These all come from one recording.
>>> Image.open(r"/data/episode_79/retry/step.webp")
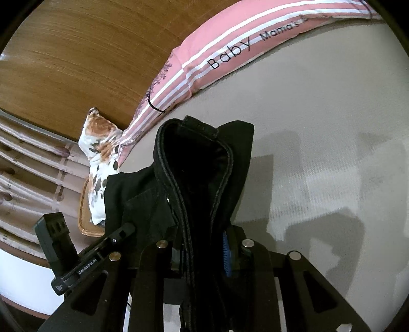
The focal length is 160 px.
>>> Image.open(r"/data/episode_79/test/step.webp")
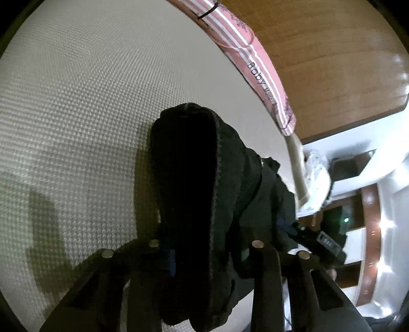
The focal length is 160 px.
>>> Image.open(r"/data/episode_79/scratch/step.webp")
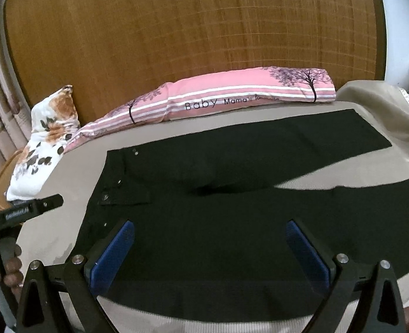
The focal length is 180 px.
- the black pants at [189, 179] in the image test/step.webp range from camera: 91 millimetres
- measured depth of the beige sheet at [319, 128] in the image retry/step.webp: 135 millimetres
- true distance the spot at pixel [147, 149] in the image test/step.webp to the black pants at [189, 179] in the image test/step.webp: 44 millimetres
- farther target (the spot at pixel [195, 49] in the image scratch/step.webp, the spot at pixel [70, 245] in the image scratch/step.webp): The spot at pixel [195, 49] in the image scratch/step.webp
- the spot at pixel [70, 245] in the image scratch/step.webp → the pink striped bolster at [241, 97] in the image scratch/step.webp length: 573 millimetres
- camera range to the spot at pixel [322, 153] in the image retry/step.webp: 129 millimetres
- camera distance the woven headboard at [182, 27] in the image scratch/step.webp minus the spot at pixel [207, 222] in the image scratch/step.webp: 221 millimetres
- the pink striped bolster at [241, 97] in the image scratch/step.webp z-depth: 478 millimetres
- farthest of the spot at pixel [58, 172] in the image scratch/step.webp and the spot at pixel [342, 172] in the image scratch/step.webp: The spot at pixel [58, 172] in the image scratch/step.webp
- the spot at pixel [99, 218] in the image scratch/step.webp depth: 313 millimetres
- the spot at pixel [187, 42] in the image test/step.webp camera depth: 200 millimetres
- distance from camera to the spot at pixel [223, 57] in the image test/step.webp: 318 millimetres
